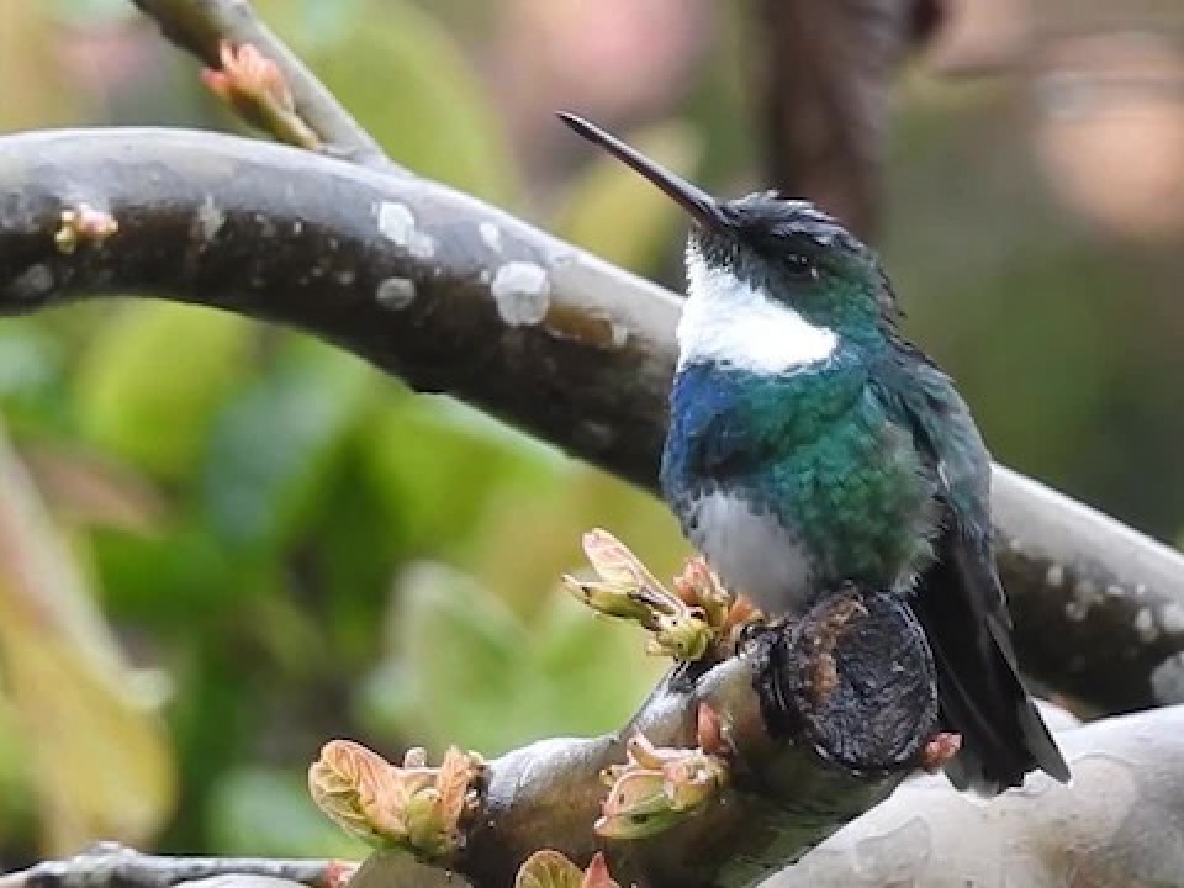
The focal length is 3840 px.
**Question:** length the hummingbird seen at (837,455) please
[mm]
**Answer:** about 93 mm

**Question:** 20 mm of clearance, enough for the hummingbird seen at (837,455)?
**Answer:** nope

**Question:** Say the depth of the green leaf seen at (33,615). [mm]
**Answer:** about 568 mm

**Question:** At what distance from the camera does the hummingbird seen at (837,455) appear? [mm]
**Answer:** about 441 mm

